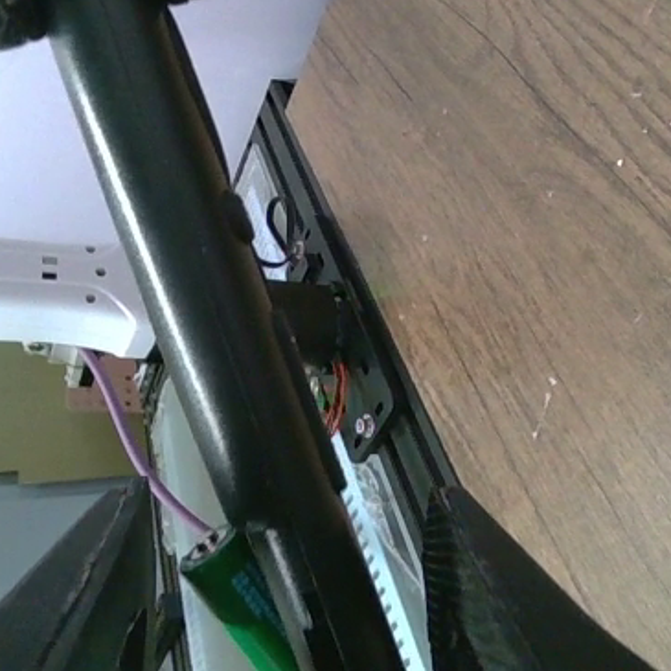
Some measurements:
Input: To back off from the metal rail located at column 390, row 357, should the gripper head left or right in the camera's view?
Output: left
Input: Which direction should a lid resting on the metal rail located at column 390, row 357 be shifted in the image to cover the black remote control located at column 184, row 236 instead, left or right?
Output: left
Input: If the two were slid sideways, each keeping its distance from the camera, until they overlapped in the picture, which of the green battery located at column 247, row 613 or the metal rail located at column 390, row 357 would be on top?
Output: the green battery
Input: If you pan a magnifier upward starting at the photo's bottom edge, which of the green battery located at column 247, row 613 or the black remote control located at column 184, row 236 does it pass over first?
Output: the green battery
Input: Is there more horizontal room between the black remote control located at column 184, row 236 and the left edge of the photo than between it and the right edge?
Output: no
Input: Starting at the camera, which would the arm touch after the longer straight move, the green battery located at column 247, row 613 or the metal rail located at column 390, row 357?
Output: the metal rail
